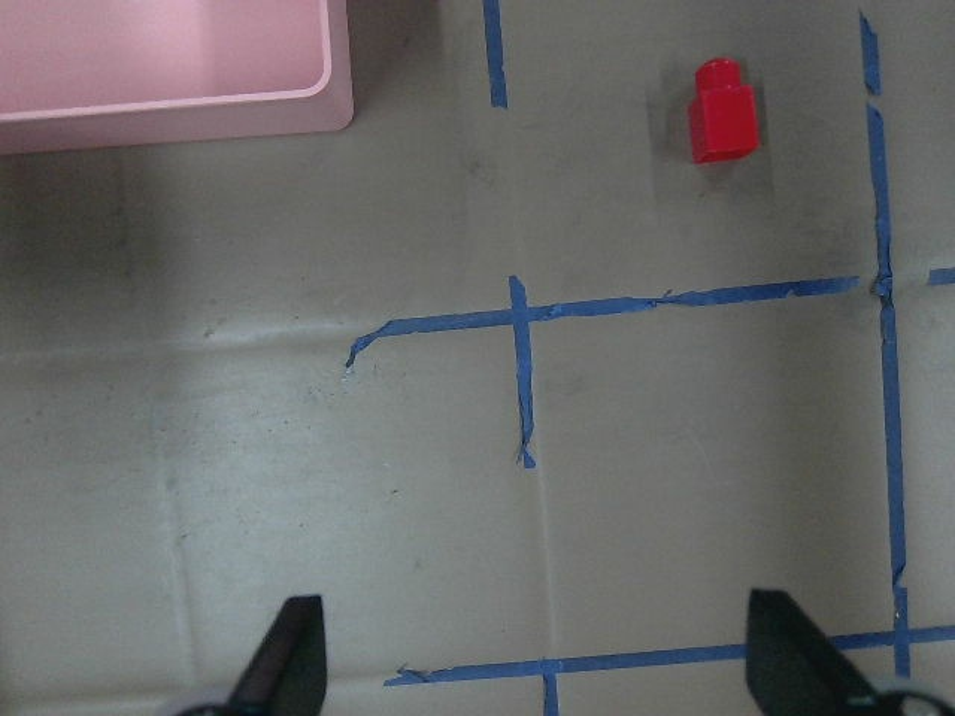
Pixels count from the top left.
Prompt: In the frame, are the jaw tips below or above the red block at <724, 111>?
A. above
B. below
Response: B.

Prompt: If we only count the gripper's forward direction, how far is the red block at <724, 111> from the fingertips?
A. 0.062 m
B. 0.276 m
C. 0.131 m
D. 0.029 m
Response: B.

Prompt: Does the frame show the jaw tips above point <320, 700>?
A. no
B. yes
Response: B.

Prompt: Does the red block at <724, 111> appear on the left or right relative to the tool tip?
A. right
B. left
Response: A.

